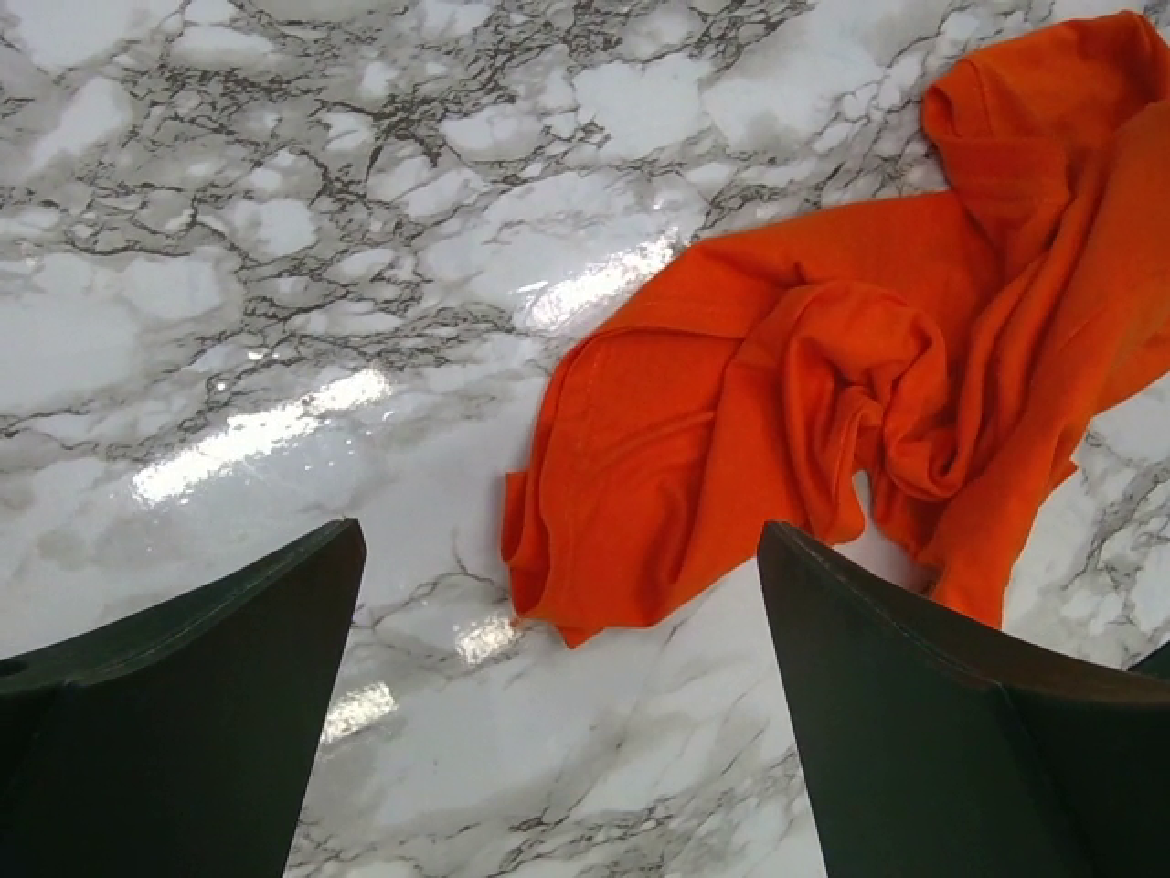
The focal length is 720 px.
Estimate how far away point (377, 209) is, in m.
0.277
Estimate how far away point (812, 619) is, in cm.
11.7
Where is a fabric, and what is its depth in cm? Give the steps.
Pixel: (933, 342)
Edge pixels: (771, 228), (1010, 572)
Size in the image = sqrt((1010 - 771)**2 + (572 - 228)**2) = 419 px
True size ~ 17.5 cm
Depth = focal length * true size / size in the image = 720 * 17.5 / 419 = 30.1 cm
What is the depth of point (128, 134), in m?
0.254
